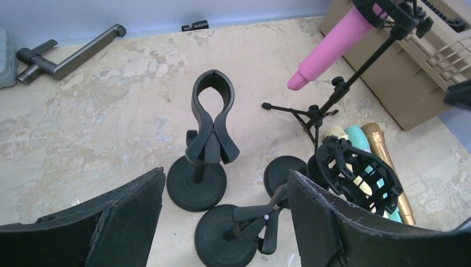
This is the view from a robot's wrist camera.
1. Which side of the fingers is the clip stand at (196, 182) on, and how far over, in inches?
left 2.7 in
